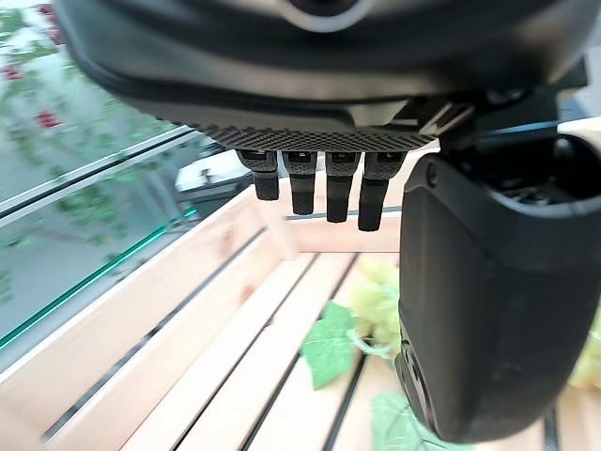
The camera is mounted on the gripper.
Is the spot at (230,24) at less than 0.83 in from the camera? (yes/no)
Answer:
no
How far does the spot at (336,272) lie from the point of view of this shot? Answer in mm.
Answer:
367 mm
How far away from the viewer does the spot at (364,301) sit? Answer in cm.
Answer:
25 cm
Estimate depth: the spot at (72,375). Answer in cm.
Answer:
24 cm
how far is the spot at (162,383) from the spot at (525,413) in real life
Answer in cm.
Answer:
31 cm
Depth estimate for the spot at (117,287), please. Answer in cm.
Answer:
27 cm
